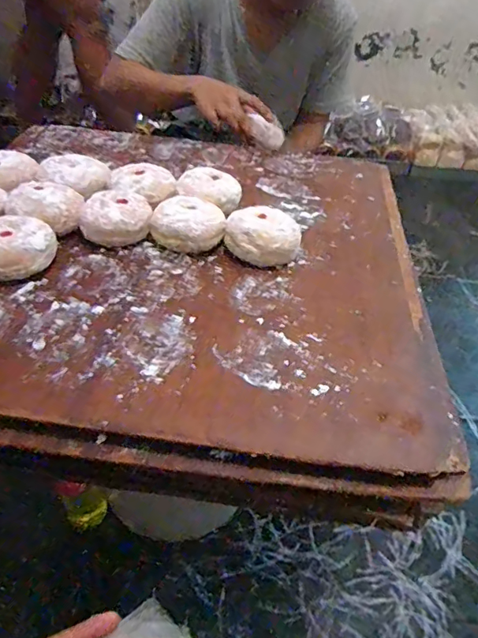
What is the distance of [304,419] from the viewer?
395 millimetres

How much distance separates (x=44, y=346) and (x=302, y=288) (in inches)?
10.36

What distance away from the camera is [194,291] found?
1.655ft

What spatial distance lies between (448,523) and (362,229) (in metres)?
0.578

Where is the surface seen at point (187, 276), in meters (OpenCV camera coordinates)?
(-0.055, -0.045, 0.522)

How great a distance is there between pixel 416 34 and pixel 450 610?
2028mm

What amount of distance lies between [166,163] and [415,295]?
16.63 inches

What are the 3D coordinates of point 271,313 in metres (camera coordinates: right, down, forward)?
(0.033, -0.006, 0.489)

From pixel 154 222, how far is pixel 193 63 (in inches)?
26.60

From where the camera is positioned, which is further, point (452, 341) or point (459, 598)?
point (452, 341)

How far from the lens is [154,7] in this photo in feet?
3.291

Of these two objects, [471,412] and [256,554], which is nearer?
[256,554]

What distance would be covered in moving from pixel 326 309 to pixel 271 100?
0.763 meters

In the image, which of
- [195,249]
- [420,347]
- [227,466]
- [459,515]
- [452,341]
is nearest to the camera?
[227,466]

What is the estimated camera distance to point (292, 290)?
51.9cm

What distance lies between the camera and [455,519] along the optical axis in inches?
34.50

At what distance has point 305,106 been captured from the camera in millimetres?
1118

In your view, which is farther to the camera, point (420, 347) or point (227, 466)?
point (420, 347)

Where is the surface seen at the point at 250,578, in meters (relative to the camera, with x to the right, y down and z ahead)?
(0.018, 0.414, 0.780)

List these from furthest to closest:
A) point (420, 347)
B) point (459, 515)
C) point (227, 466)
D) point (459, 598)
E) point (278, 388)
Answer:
point (459, 515) > point (459, 598) > point (420, 347) > point (278, 388) > point (227, 466)

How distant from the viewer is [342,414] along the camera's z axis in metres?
0.401

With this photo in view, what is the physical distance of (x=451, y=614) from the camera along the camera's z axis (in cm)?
76.0

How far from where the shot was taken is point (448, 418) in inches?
16.39
